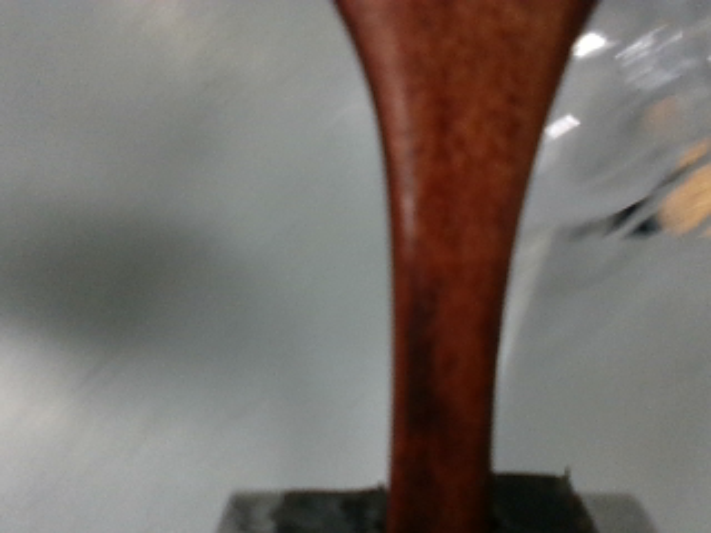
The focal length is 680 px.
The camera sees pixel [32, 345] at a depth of 22 centimetres.
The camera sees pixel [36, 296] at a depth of 22 centimetres.
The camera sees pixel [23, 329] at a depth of 22 centimetres.
